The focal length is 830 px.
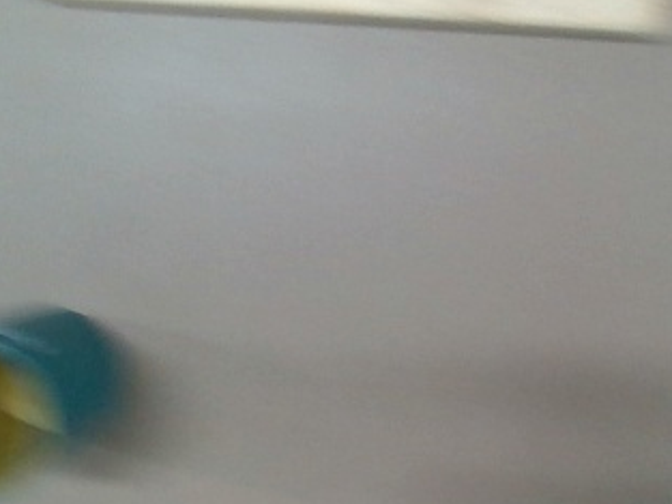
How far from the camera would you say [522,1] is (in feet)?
1.408

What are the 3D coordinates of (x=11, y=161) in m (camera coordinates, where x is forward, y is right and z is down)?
(0.481, -0.178, -0.049)

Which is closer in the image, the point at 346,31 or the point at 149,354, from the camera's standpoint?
the point at 346,31

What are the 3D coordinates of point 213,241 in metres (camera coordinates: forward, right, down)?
(0.470, -0.067, -0.005)

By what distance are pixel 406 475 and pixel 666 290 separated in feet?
0.587

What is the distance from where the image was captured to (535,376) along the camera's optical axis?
0.453 metres

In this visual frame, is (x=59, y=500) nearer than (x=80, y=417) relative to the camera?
No

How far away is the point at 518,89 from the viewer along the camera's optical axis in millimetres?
439

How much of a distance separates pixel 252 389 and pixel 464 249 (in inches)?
5.69

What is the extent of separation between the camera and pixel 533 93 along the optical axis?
43.8 centimetres

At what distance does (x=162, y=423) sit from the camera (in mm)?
486

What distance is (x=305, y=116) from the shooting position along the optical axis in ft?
1.496

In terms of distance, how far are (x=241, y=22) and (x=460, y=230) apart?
16.0 centimetres

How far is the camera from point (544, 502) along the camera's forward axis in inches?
18.11

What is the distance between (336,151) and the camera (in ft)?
1.494

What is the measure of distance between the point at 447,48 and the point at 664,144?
0.411 feet

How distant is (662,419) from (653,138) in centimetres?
15.5

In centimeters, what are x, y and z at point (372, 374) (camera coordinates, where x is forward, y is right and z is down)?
(46.6, 2.1, 6.9)

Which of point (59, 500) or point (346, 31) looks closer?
point (346, 31)

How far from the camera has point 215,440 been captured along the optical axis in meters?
0.483

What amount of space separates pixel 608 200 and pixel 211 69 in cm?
22.4
